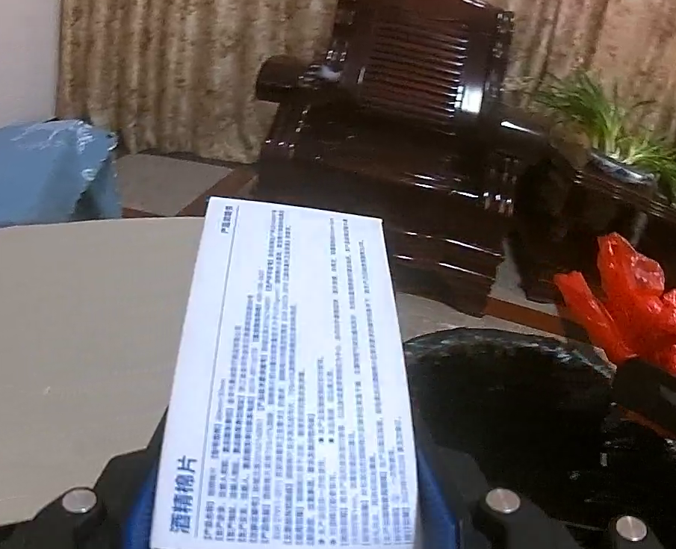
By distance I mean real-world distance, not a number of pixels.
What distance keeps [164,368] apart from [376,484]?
0.29 meters

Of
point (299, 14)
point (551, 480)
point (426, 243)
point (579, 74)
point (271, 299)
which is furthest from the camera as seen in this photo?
point (299, 14)

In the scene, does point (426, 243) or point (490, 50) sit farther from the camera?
point (490, 50)

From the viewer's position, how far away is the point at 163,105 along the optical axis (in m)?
2.12

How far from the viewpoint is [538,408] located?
1.296ft

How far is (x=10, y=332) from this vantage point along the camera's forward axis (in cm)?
33.5

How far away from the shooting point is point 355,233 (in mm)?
137

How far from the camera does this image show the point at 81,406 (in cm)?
29.0

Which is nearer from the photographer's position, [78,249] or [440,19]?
[78,249]

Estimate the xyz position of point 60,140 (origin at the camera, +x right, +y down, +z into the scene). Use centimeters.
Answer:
(-56.0, -28.5, 79.0)

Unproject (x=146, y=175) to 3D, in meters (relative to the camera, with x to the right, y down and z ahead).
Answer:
(-0.882, -0.474, 1.977)

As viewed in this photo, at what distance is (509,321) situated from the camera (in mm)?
1401

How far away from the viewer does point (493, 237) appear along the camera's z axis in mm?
1289

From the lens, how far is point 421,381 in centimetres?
36.3

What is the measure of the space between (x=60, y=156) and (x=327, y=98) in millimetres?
1184

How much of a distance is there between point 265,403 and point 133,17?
2.45 metres

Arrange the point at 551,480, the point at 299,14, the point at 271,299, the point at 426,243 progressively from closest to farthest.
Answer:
1. the point at 271,299
2. the point at 551,480
3. the point at 426,243
4. the point at 299,14

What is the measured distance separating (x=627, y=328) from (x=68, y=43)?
9.047 feet

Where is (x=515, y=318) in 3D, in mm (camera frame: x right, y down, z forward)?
(581, 136, 1418)

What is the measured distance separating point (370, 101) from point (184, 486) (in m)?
1.80

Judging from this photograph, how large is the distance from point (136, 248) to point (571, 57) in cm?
184.7

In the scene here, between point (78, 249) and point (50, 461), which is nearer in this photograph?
point (50, 461)

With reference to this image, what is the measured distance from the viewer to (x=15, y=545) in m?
0.06
